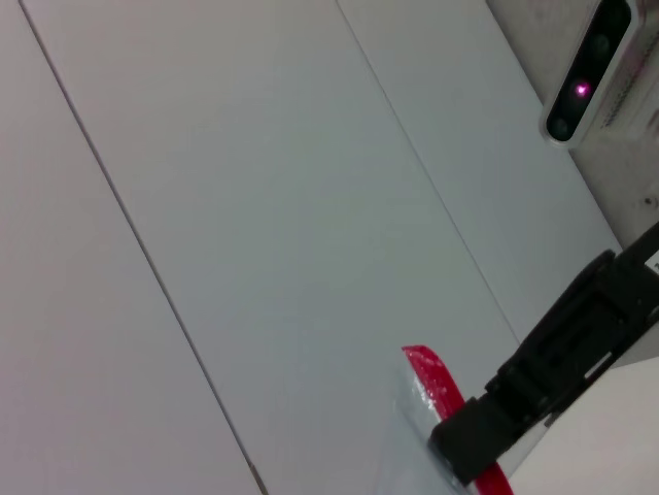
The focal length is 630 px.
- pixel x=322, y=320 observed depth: 51.4 cm
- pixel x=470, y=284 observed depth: 64.2 cm
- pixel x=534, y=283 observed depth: 70.8 cm
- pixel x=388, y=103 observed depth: 65.5 cm
